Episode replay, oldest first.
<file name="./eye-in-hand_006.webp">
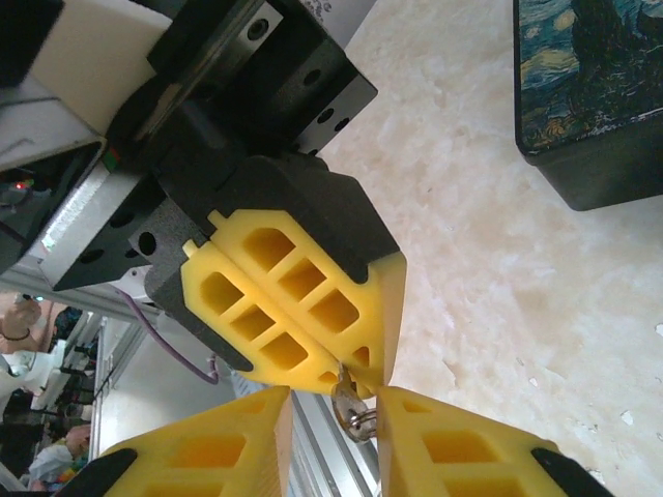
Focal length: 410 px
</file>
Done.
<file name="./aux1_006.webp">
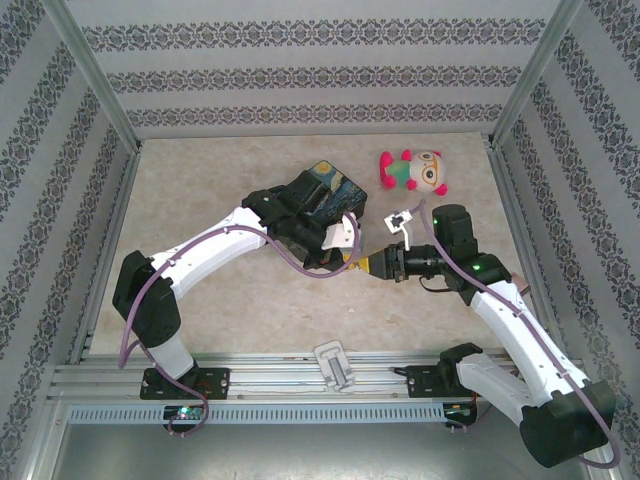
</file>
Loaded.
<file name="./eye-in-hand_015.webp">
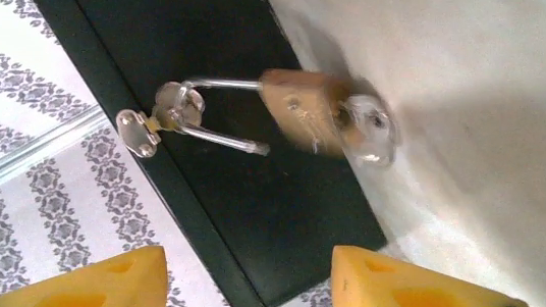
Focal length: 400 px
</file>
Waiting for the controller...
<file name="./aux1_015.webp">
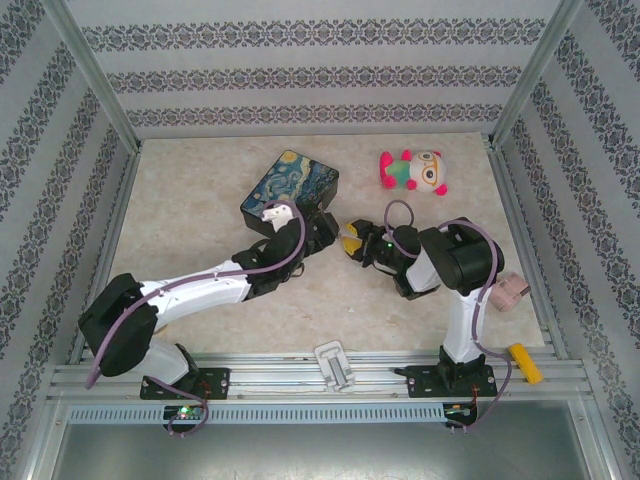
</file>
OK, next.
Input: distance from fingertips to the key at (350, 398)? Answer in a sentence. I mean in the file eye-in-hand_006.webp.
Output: The gap from the gripper tips to the key at (350, 398) is around 0.7 cm.
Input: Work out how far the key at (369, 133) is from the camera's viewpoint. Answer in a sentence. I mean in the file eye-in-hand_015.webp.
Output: Measured from the camera, the key at (369, 133) is 11.5 cm away.
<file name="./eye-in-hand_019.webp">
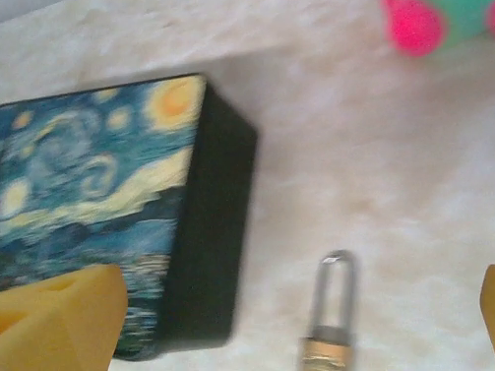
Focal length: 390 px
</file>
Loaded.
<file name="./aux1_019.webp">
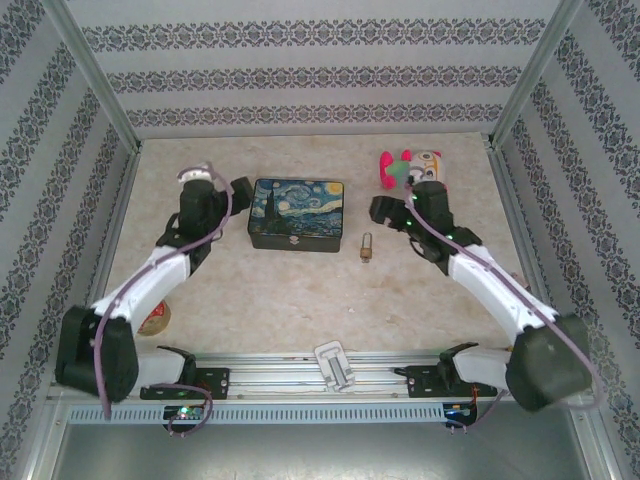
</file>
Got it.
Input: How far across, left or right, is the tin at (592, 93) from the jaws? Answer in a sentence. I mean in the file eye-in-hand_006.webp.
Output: To be in line with the tin at (592, 93), the fingertips should slide 15.0 cm to the right.
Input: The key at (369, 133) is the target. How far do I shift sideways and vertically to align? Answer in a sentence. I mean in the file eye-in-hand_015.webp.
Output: The lateral and vertical move bringing the gripper in line with the key at (369, 133) is 3.5 cm to the right and 1.8 cm up.
